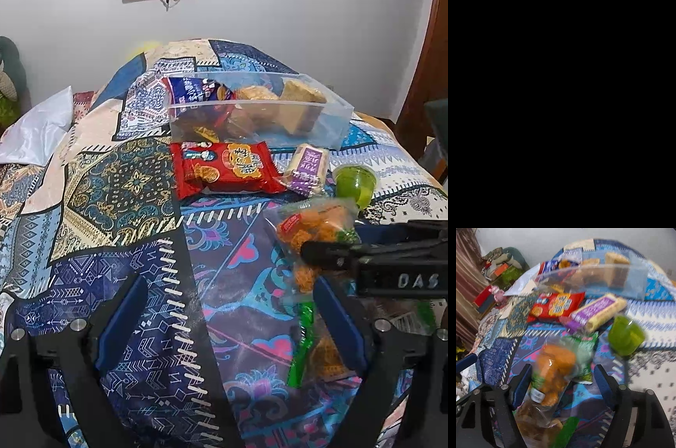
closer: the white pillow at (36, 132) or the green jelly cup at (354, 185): green jelly cup
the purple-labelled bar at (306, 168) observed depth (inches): 9
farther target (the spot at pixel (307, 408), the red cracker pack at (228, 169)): red cracker pack at (228, 169)
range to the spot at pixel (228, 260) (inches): 8
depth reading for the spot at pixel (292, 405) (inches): 5
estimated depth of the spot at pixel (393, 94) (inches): 60
